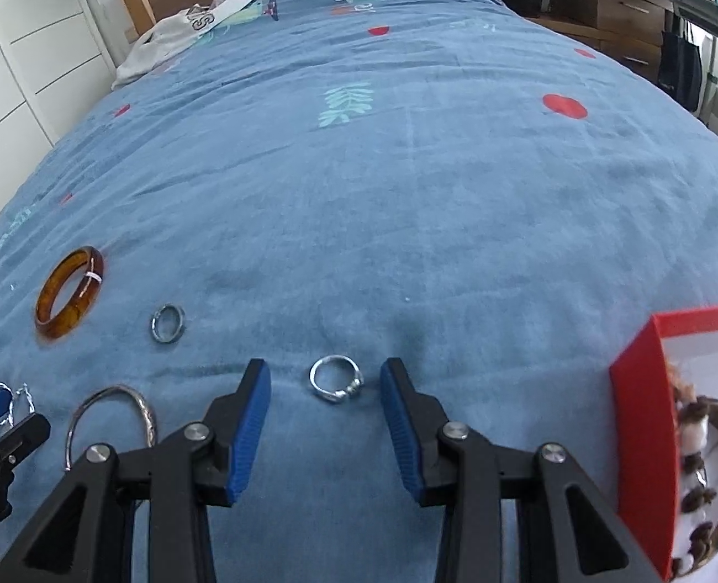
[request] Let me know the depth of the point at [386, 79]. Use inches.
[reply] 11.6 inches, roughly.
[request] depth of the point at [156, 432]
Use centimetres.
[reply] The depth is 11.8 centimetres.
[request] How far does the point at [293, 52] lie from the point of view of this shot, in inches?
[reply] 17.0 inches or so.
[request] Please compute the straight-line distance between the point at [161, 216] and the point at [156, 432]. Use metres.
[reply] approx 0.153 metres
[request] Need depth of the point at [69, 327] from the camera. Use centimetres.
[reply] I'd estimate 16.0 centimetres.
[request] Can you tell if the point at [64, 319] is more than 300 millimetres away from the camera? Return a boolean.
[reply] False
